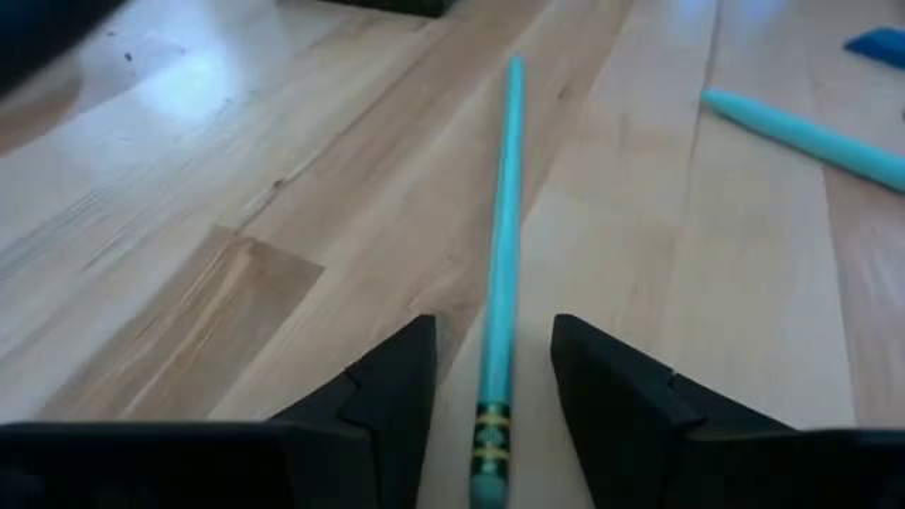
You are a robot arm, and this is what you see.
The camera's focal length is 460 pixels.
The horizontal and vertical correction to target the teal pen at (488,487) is 0.4 centimetres to the left and 1.6 centimetres down.
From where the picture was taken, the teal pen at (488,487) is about 8.7 centimetres away.
